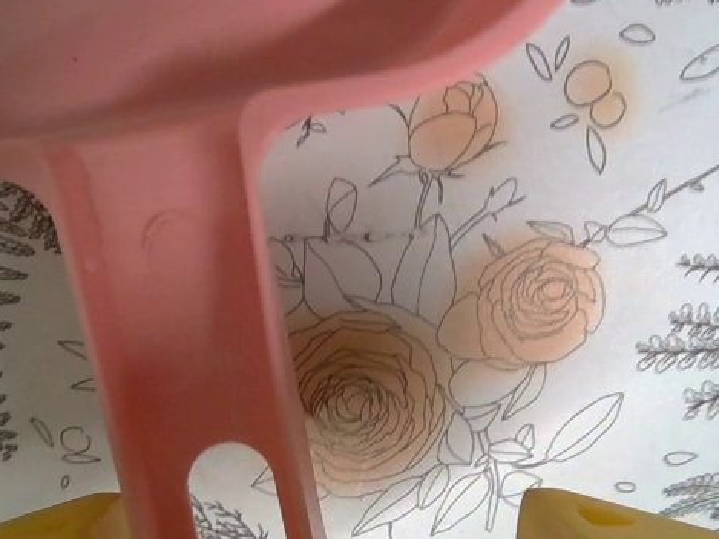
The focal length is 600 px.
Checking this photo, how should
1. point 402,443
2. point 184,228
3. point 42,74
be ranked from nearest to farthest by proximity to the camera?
point 184,228 < point 42,74 < point 402,443

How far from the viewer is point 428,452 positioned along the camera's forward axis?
125 mm

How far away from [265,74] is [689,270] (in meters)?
0.092

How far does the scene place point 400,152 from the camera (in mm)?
113

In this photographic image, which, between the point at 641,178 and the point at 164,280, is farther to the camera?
the point at 641,178

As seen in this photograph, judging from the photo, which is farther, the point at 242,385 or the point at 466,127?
the point at 466,127

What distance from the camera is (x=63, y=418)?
0.375 feet

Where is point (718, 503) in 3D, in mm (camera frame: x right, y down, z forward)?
(81, 53, 137)

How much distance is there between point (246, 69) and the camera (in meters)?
0.107

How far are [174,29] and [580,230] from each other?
0.276 feet

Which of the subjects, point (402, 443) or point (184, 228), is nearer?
point (184, 228)

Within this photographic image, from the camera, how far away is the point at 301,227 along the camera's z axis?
4.45 inches

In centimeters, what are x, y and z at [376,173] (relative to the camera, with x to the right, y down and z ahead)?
(0.3, -1.8, 11.3)

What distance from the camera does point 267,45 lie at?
0.106 meters

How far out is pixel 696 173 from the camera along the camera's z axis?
4.76 inches

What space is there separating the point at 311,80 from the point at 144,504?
7.5cm

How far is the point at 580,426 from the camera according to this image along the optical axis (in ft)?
0.423

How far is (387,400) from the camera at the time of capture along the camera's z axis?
0.400 feet

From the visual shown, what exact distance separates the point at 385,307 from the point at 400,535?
52mm

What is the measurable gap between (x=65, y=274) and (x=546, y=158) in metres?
0.094

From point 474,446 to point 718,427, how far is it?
0.177 feet

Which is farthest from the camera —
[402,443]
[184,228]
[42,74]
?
[402,443]

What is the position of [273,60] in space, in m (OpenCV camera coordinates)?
(-0.015, -0.037, 0.107)
